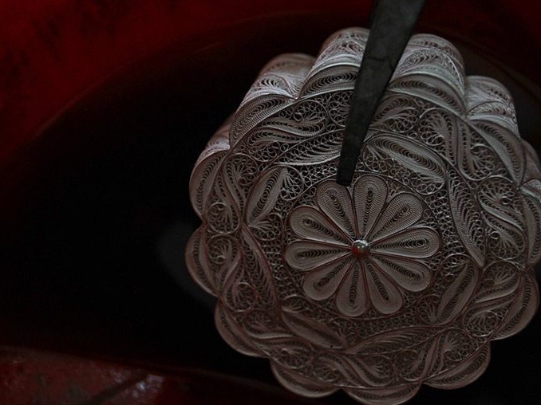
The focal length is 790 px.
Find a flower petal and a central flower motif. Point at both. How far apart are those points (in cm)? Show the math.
Flower petal: pixel (409, 243), depth ≈ 15.8 cm
Central flower motif: pixel (361, 245), depth ≈ 15.5 cm
Difference across the image ≈ 1.0 cm
Depth difference = 15.8 - 15.5 = 0.3 cm
Straight-line distance = √(difference across the image² + depth difference²) = √(1.0² + 0.3²) = 1.0 cm
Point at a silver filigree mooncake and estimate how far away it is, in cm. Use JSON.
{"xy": [377, 232], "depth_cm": 15.7}
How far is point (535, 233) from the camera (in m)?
0.155
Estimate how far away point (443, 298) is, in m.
0.161
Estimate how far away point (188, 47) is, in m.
0.189
